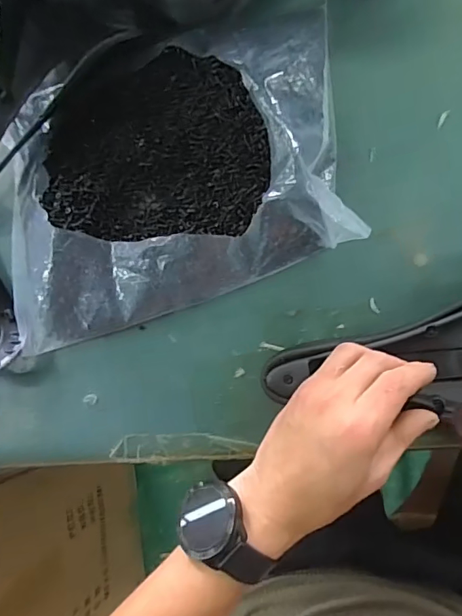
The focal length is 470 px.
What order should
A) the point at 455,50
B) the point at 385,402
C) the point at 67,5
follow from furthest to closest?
the point at 67,5, the point at 455,50, the point at 385,402

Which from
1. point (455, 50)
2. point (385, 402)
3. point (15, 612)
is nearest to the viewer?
point (385, 402)

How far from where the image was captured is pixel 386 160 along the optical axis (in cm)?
38.2

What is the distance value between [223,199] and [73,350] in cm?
18.3

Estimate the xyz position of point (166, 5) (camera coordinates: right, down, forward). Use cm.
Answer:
(-4.8, -22.5, 35.7)

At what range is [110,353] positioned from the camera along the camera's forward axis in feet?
1.337

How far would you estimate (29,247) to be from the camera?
41.3 cm

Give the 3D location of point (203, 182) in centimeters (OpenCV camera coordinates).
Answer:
(-2.2, -10.2, 38.8)

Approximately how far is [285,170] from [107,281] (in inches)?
6.63

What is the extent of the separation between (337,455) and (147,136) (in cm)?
29.1

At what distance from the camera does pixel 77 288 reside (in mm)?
399

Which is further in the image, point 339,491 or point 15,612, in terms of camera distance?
point 15,612

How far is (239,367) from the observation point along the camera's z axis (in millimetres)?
389

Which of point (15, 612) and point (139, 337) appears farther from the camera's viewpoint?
point (15, 612)

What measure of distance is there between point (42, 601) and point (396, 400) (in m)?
0.673

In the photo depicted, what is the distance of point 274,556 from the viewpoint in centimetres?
29.1

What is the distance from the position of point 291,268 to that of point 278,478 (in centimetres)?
17.0

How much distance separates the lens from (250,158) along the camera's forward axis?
14.66 inches

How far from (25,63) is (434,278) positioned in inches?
15.15

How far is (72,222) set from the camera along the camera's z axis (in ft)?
1.298

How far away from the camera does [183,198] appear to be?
0.394 meters

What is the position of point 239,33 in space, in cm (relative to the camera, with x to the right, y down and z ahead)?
(0.7, -22.0, 38.1)
